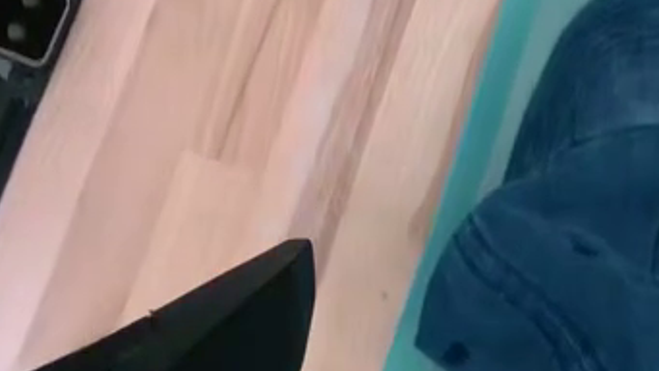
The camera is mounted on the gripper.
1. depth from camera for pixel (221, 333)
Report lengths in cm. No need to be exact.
The depth is 8 centimetres.
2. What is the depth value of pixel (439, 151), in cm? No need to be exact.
Estimated at 30 centimetres.
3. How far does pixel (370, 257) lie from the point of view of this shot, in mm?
It's 308 millimetres away.
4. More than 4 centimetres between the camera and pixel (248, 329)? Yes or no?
Yes.
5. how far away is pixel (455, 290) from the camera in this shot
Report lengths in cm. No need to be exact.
It's 23 centimetres away.
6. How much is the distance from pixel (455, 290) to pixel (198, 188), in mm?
Close to 166 millimetres.
